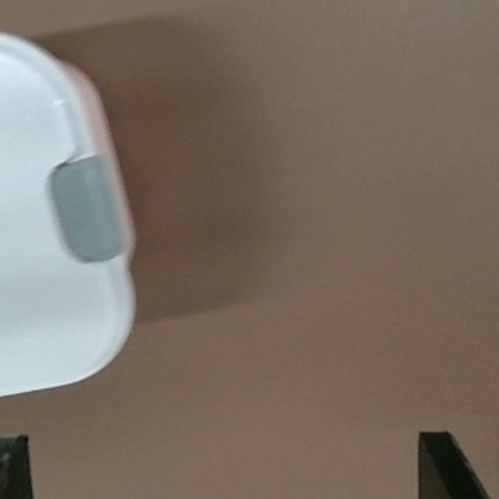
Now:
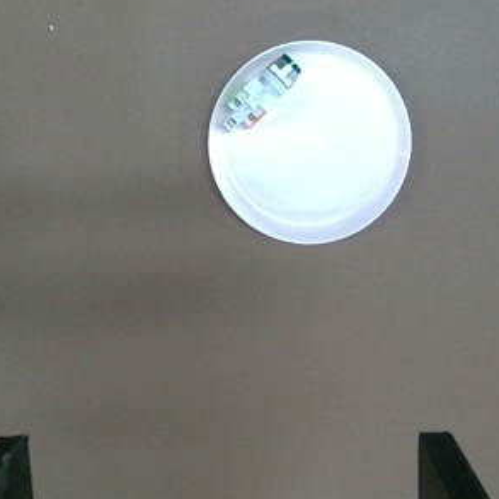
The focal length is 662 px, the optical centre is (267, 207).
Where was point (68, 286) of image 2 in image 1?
[379, 235]
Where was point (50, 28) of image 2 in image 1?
out of view
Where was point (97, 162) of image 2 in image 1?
[407, 91]
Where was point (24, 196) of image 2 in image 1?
[324, 141]
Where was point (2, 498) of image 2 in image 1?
on the gripper
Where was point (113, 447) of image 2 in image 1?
[432, 398]
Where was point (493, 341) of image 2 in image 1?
out of view
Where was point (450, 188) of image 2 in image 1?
out of view
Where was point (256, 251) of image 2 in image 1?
out of view
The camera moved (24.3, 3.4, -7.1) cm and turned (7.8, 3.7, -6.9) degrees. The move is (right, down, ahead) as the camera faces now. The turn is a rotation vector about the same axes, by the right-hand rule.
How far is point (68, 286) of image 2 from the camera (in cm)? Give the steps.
In image 1: (379, 235)
Lens distortion: small
Corrected for the turn = (379, 235) rotated by (-7.8, -3.7, 6.9) degrees = (327, 336)
Shift in x = 327 - 68 = 259 px
Pixels from centre = 327 - 267 = 60 px
Depth = (focal length · move right - pixels from centre · move ahead) / shift = (662 · 24.3 - 60 · (-7.1)) / 259 = (16086.6 - (-426)) / 259 = 16512.6 / 259 = 63.8 cm
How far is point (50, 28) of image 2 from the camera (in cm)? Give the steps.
In image 1: out of view, so can't triangulate
Depth by eye ≈ 59.8 cm
